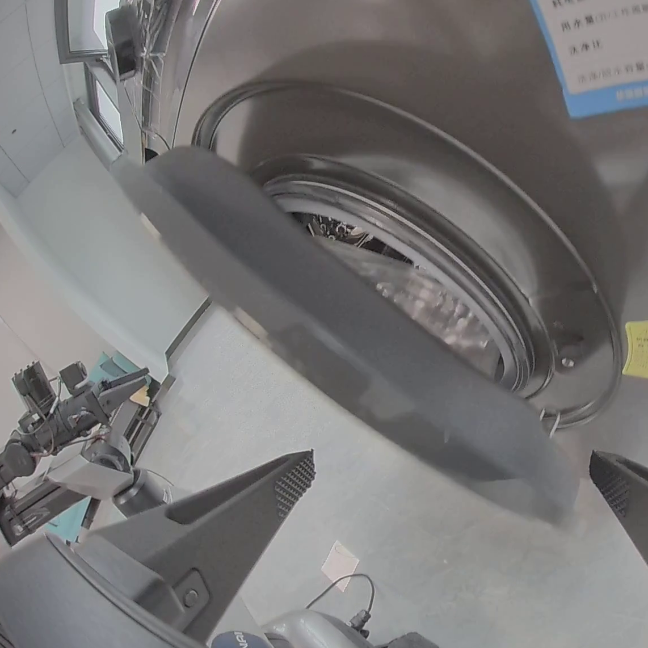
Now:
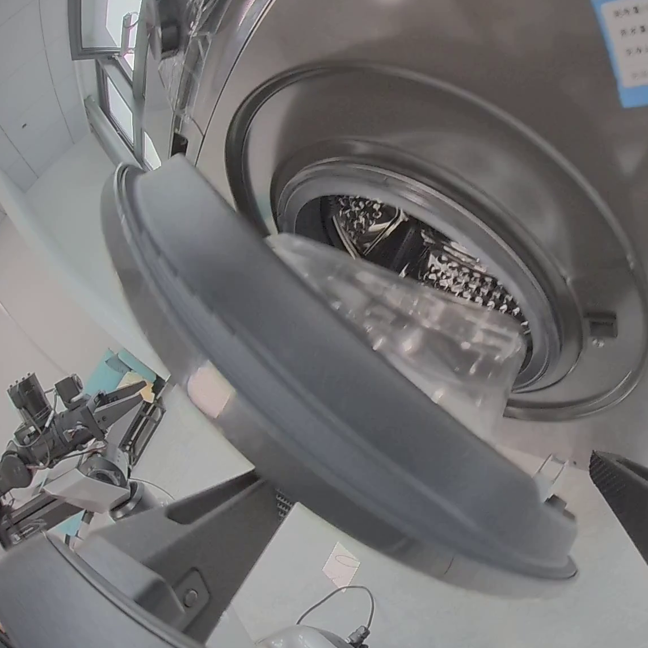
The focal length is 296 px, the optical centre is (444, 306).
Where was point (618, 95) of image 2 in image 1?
[564, 103]
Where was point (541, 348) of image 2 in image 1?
[511, 365]
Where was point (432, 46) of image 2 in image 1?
[369, 61]
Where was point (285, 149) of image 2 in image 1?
[246, 165]
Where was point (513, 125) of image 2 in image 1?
[460, 143]
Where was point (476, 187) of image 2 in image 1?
[430, 206]
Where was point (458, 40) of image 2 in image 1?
[394, 53]
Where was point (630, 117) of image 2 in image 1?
[585, 131]
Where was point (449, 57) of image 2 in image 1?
[387, 71]
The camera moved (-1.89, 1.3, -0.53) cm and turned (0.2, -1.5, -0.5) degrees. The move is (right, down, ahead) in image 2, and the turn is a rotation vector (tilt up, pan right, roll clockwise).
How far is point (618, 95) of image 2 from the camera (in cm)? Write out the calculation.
Match in image 1: (564, 103)
Lens distortion: too large to triangulate
Depth ~ 7.7 cm
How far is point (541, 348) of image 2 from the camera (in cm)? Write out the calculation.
Match in image 1: (511, 365)
Lens distortion: small
Corrected for the turn = (511, 365) rotated by (-0.2, 1.5, 0.5) degrees = (519, 367)
Disparity in x = 519 - 541 = -22 px
Pixels from centre = 519 - 444 = 75 px
Depth = (focal length * move right - pixels from centre * move ahead) / disparity = (296 * (-1.89) - 75 * (-0.53)) / (-22) = (-559.44 - (-39.75)) / (-22) = -519.69 / (-22) = 23.6 cm
